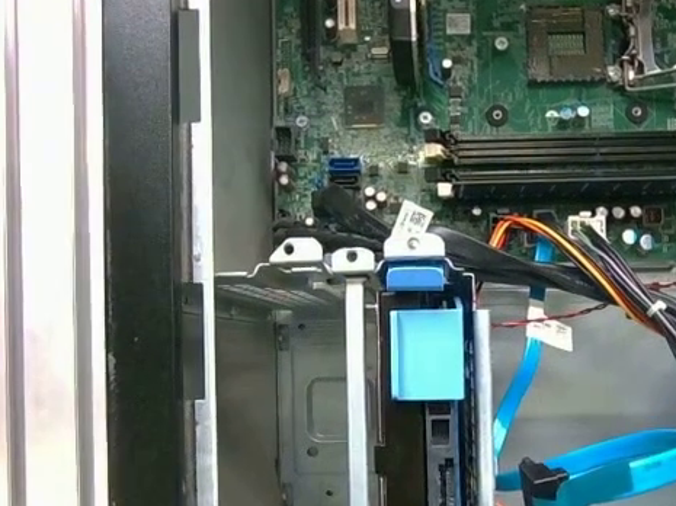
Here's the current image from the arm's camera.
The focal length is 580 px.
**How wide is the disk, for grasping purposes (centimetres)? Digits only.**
2

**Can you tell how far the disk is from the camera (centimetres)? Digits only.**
17

